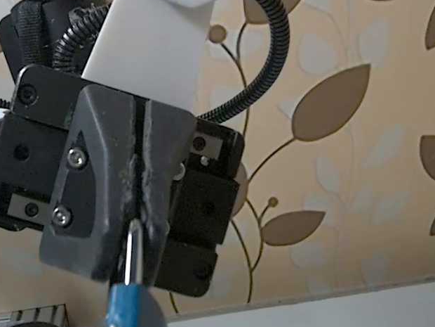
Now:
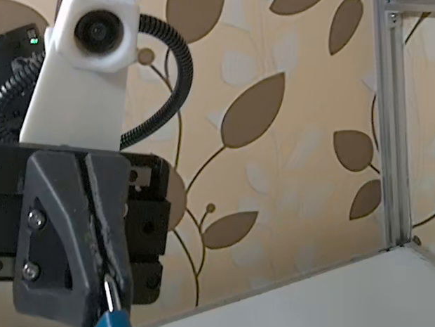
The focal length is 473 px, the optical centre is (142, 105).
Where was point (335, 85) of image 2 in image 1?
[429, 83]
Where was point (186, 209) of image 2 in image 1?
[247, 200]
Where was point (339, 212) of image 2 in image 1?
[419, 225]
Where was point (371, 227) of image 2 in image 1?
out of view
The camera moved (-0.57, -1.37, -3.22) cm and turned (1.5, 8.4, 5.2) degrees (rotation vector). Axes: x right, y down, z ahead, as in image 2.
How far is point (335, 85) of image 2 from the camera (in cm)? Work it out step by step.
Same point in image 1: (429, 83)
Lens distortion: small
With the camera's turn undone = (429, 83) rotated by (-1.5, -8.4, -5.2) degrees = (339, 76)
Disparity in y = 76 - 85 = -9 px, too small to triangulate
Depth by eye ≈ 85.0 cm
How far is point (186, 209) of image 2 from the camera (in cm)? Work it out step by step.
Same point in image 1: (247, 200)
Lens distortion: small, but non-square pixels can throw off triangulation
Depth by eye ≈ 83.4 cm
